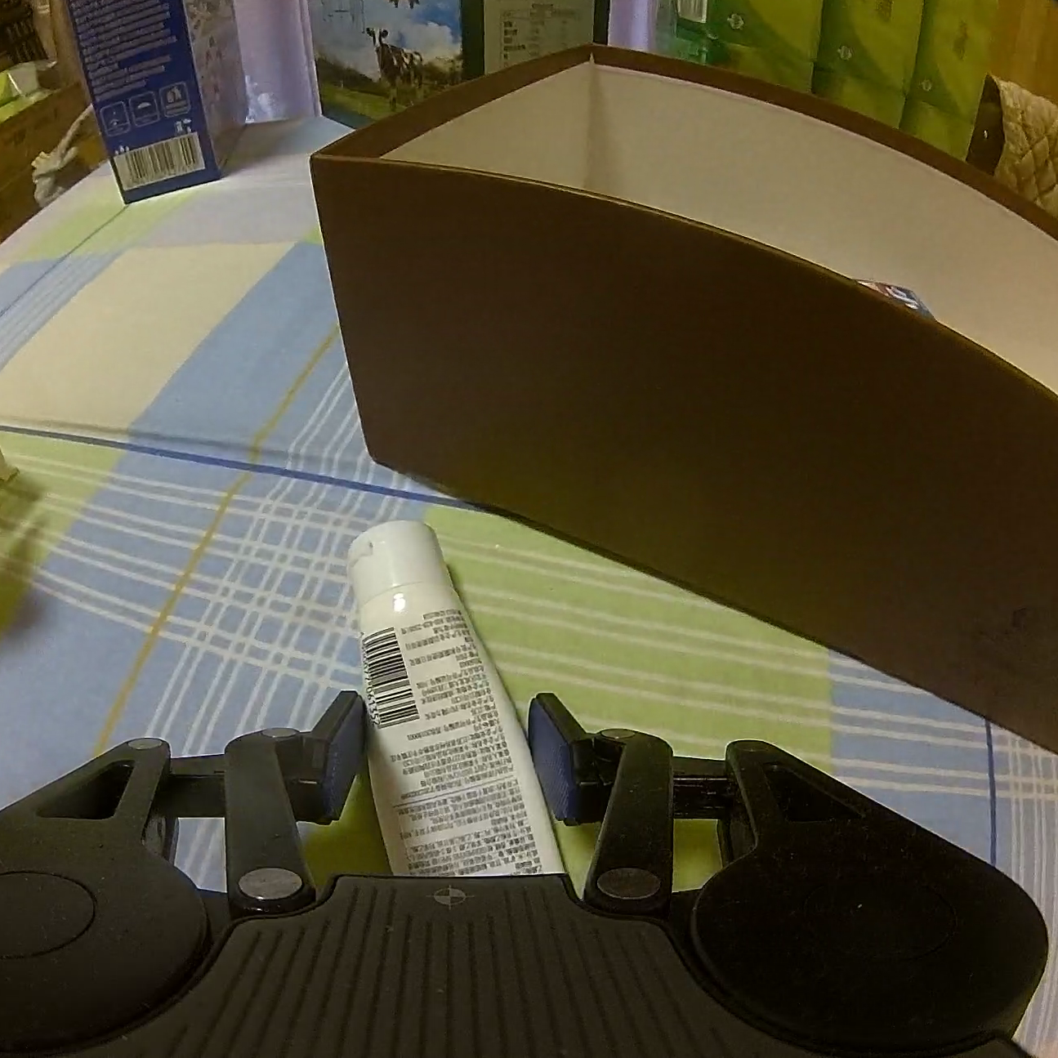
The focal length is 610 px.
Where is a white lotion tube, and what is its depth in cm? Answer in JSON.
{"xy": [457, 790], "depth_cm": 12.2}
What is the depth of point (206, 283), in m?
0.31
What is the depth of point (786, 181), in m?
0.25
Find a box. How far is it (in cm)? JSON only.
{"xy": [665, 370], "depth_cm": 12.9}
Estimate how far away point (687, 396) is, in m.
0.13
